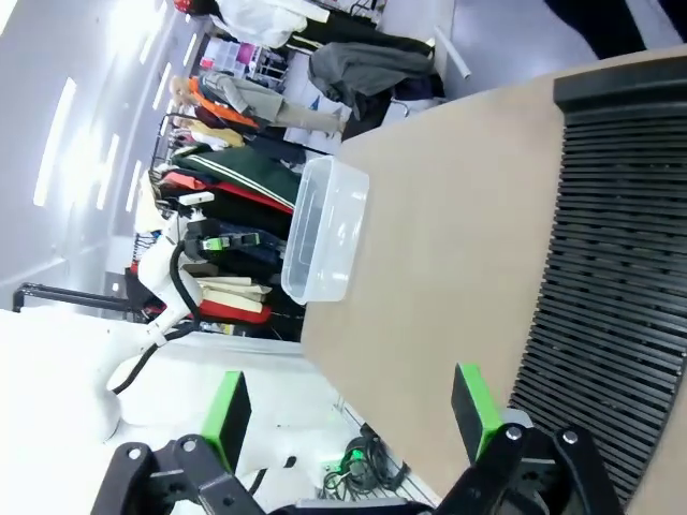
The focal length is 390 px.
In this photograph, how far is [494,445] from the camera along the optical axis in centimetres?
8.9

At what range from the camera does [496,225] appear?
0.476 metres

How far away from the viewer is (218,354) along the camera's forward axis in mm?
2073

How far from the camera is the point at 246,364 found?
2028mm

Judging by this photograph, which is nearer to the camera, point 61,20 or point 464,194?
point 464,194

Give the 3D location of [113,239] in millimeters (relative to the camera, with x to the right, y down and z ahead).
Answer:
(-3975, -451, 5836)

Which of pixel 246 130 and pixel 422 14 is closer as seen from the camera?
pixel 422 14

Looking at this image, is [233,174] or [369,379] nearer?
[369,379]

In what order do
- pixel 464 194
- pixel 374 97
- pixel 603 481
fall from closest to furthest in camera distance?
1. pixel 603 481
2. pixel 464 194
3. pixel 374 97

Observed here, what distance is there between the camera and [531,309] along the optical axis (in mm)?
403

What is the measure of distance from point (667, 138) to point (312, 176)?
768 mm

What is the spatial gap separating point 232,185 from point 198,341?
0.959 meters

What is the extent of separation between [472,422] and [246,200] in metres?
1.929

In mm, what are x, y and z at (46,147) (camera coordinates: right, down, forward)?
(-2446, -975, 2397)

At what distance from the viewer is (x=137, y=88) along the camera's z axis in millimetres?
4856

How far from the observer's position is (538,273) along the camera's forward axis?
40.2 centimetres

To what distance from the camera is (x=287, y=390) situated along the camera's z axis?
2.077 m

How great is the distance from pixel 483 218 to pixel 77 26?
3.406 metres

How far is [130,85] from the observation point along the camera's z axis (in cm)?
439.4

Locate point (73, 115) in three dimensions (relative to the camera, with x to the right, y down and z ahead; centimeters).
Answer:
(-252.2, -140.5, 278.0)

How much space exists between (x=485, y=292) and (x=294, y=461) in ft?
2.343

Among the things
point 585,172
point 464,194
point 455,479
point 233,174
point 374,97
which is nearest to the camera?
point 585,172

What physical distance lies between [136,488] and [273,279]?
82.57 inches
